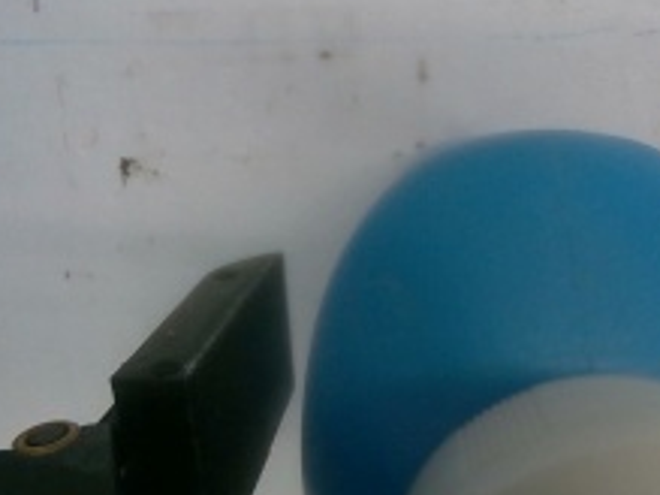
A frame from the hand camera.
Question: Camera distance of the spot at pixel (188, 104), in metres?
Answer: 0.225 m.

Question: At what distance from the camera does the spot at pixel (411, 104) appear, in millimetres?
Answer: 215 mm.

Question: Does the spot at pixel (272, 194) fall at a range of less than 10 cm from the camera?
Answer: Nope.

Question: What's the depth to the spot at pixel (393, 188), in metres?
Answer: 0.219 m.

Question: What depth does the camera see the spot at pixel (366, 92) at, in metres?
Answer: 0.216 m.

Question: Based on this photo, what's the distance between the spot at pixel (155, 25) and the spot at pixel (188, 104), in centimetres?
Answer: 2.6 cm.

